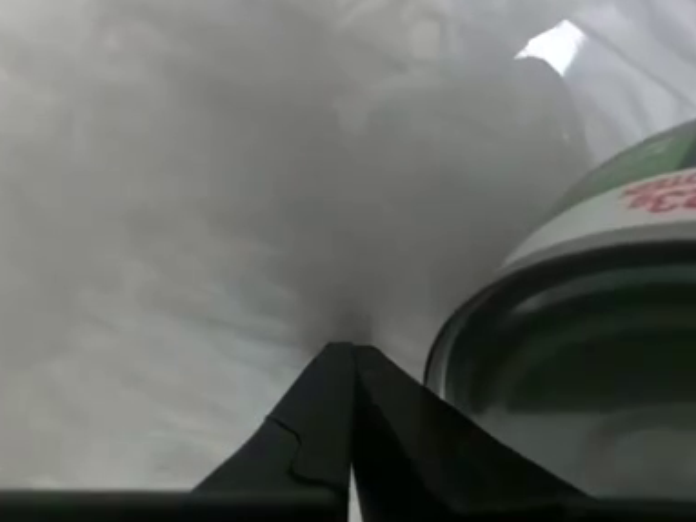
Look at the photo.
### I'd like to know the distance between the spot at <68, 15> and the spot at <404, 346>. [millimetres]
About 74 mm

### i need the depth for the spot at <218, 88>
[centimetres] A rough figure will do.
About 8 cm

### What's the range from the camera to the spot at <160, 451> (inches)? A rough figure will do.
About 4 in

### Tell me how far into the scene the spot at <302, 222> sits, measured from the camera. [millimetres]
About 93 mm

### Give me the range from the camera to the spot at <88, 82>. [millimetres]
About 80 mm

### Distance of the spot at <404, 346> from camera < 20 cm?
Yes

